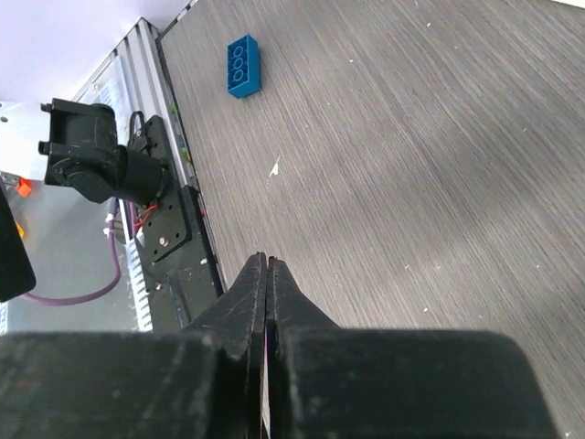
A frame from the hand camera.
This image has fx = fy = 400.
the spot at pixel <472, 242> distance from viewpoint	29 centimetres
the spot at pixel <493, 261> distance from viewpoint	28 centimetres
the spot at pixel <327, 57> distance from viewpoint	40 centimetres
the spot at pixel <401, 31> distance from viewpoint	36 centimetres
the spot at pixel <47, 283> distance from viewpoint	61 centimetres
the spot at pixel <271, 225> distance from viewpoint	39 centimetres
